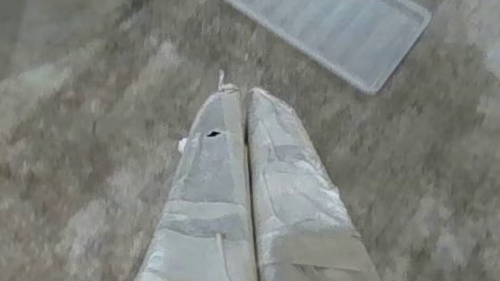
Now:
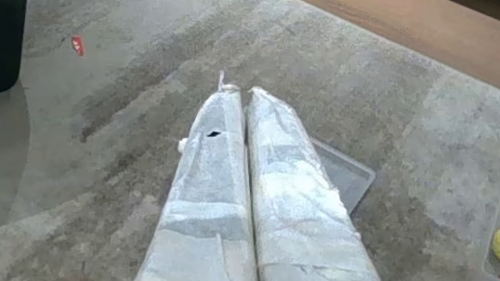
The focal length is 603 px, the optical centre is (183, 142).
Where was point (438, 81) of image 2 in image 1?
out of view
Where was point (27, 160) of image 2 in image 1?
[27, 0]
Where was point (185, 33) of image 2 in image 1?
out of view
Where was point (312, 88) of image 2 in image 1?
out of view
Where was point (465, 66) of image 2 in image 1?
out of view
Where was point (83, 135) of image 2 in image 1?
out of view
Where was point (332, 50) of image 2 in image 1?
out of view
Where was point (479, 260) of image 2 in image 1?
out of view
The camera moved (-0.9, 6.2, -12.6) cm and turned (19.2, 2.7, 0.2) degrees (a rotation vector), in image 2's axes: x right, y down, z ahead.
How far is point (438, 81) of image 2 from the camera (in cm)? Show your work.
Same point in image 1: out of view, so can't triangulate
Depth by eye ~ 130.5 cm
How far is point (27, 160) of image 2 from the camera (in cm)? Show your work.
Same point in image 1: (27, 0)
Lens distortion: small
Corrected for the turn = (27, 0) rotated by (-19.2, -2.7, -0.2) degrees = (0, 205)
Parallax in y = 205 - 160 = 45 px
Pixels from centre = 205 - 142 = 63 px
Depth = (focal length * move down - pixels from centre * move ahead) / parallax = (603 * 6.2 - 63 * (-12.6)) / 45 = (3738.6 - (-793.8)) / 45 = 4532.4 / 45 = 100.7 cm
